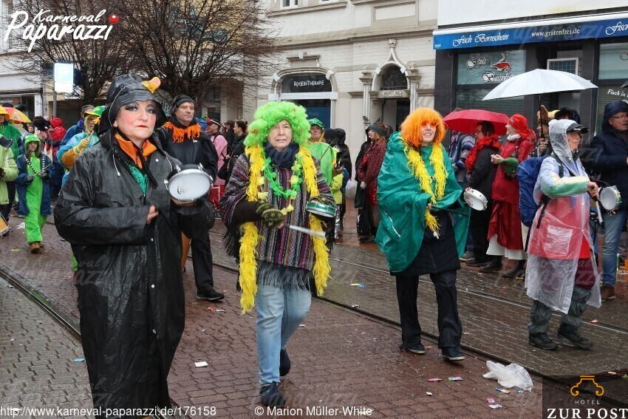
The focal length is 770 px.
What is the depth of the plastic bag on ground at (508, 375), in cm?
545.3
